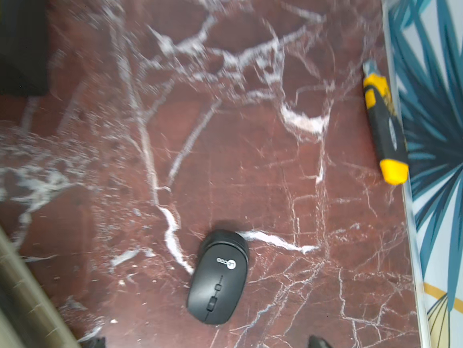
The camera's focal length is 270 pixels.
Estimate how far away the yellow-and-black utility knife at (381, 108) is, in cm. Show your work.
Actual size ~ 16.4 cm
Opposite edges: (370, 59), (399, 184)
Apparent size = sqrt((399 - 370)**2 + (184 - 59)**2) = 128 px
Distance = focal length * actual size / apparent size = 270 * 16.4 / 128 = 34.6 cm
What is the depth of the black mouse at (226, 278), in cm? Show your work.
Actual size ~ 5.6 cm
Opposite edges: (195, 270), (244, 284)
Apparent size = sqrt((244 - 195)**2 + (284 - 270)**2) = 51 px
Distance = focal length * actual size / apparent size = 270 * 5.6 / 51 = 29.6 cm
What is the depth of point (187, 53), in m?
0.348
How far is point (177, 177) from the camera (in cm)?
33.1
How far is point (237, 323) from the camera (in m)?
0.320
